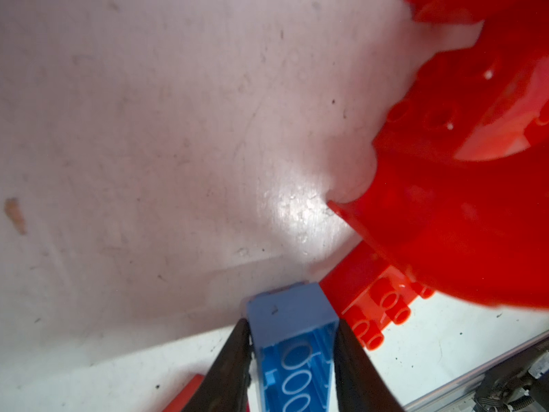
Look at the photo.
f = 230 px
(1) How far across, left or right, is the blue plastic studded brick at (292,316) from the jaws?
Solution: From here, 0.1 centimeters right.
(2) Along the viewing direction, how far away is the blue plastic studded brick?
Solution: Depth: 8.8 centimeters.
